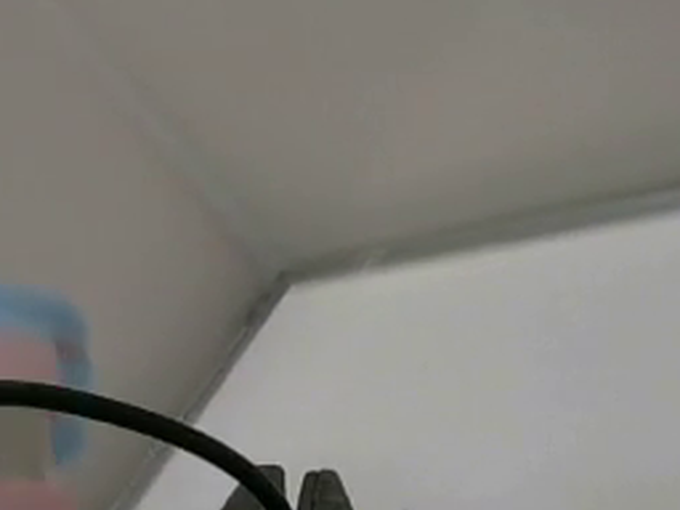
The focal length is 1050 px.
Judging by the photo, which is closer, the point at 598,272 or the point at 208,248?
the point at 598,272

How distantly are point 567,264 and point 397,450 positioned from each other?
0.188 metres

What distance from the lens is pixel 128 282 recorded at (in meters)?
0.985

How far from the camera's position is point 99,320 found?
0.958 meters

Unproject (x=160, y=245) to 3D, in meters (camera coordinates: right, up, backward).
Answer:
(-0.174, 0.008, -1.019)

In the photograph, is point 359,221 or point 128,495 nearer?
point 128,495

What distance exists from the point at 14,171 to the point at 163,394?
0.806ft

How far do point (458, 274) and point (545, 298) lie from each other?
0.114m

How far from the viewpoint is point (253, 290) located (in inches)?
42.79

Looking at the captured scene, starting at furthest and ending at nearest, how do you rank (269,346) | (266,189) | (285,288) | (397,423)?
(285,288), (266,189), (269,346), (397,423)

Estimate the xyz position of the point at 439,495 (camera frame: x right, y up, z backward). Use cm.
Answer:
(6.2, -14.9, -63.5)

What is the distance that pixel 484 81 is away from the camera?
804 millimetres

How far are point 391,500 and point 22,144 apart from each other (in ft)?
1.605

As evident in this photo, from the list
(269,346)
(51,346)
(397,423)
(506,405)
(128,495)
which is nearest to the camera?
(51,346)

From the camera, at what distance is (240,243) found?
1.086 metres

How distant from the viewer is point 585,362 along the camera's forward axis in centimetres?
65.7

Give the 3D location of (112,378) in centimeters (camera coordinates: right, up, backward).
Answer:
(-21.0, -11.4, -95.6)

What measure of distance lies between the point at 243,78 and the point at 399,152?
15.4 cm

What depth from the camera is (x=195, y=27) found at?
917 millimetres

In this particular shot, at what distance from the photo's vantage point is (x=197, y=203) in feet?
3.464

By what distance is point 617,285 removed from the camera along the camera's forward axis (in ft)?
2.313

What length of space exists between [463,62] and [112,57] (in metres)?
0.364

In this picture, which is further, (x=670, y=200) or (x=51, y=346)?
(x=670, y=200)
